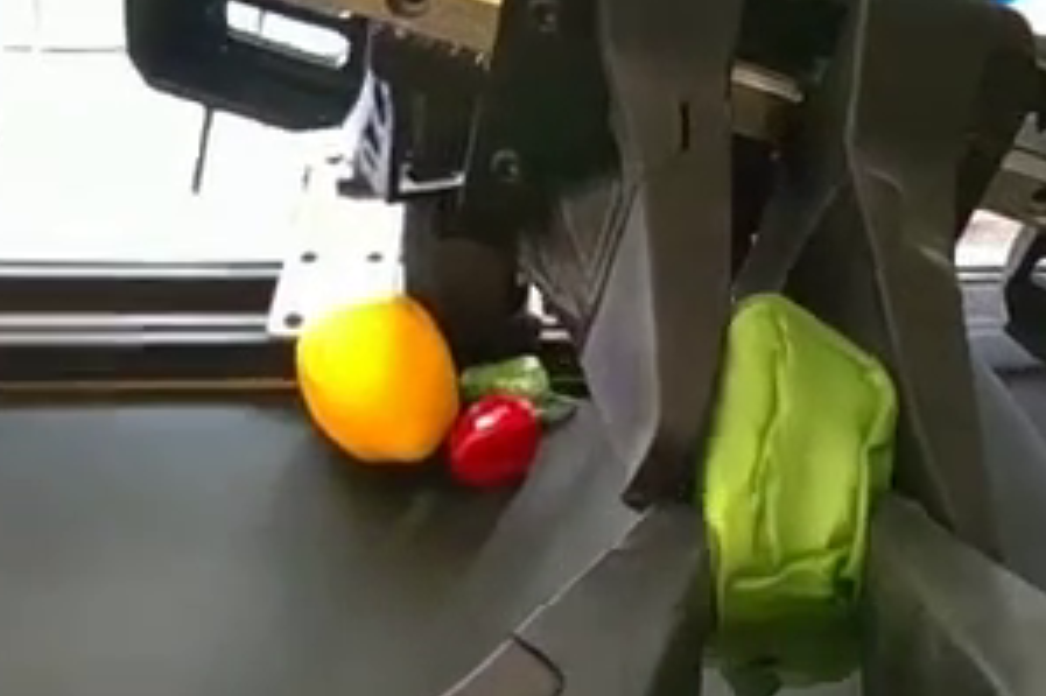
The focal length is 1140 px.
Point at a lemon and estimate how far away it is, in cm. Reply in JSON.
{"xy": [376, 368], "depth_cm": 41.7}
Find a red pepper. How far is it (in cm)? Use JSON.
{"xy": [502, 428], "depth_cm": 43.3}
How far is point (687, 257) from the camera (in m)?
0.128
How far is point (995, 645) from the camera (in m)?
0.075
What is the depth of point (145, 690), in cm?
34.1
